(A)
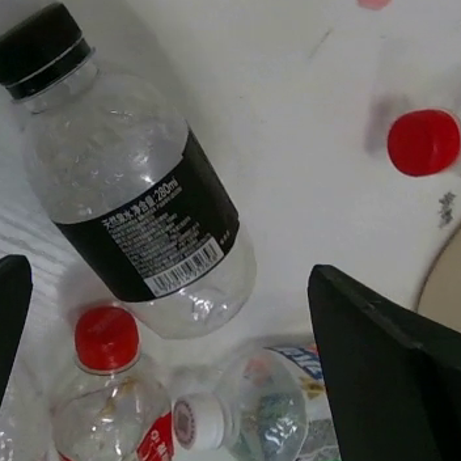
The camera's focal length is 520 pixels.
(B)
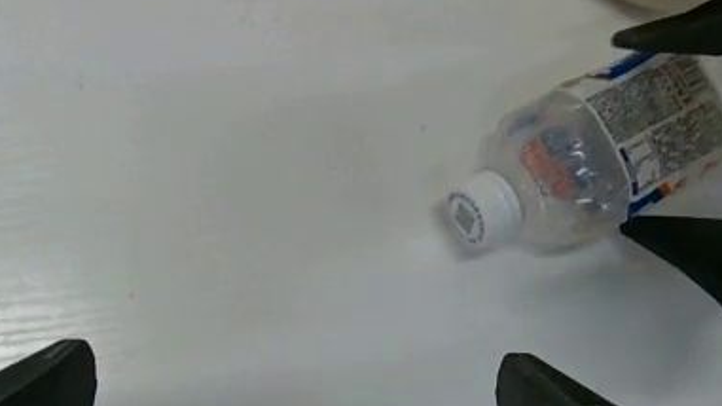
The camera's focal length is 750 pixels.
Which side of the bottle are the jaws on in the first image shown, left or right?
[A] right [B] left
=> [A]
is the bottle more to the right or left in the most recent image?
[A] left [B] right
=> [B]
